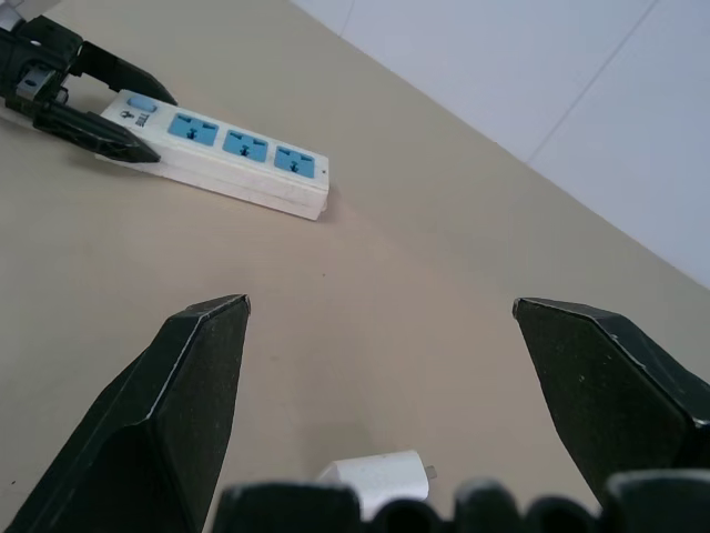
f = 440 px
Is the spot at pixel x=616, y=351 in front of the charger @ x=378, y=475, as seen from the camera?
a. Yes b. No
a. Yes
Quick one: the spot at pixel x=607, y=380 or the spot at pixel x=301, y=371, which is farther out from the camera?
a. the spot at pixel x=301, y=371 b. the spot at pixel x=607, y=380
a. the spot at pixel x=301, y=371
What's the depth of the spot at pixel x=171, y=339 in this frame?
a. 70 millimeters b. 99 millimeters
a. 70 millimeters
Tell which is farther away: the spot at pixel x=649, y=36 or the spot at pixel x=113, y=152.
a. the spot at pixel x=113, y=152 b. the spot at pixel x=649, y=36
b. the spot at pixel x=649, y=36
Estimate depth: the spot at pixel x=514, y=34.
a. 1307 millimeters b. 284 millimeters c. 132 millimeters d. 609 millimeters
d. 609 millimeters
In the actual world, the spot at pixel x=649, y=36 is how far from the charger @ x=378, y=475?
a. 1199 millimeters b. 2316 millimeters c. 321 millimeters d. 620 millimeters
d. 620 millimeters
